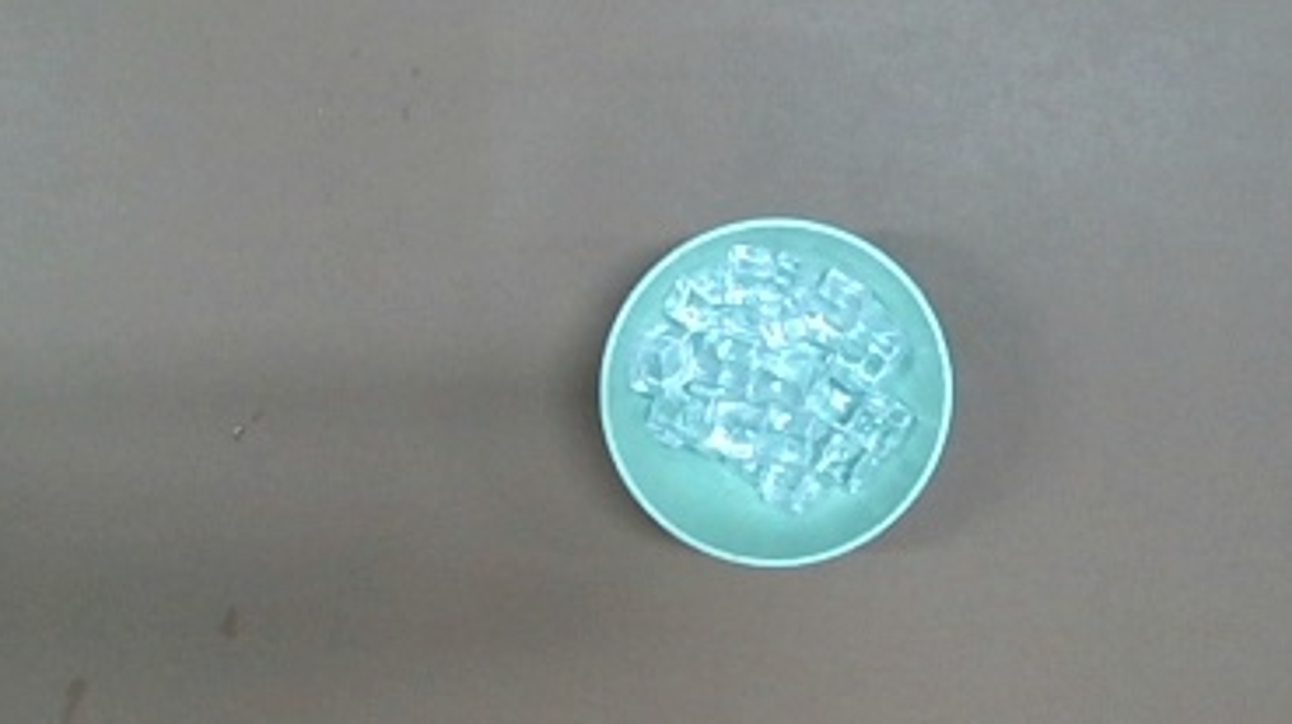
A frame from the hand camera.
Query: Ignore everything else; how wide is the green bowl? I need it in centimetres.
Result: roughly 14 cm
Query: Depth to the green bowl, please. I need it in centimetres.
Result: roughly 55 cm
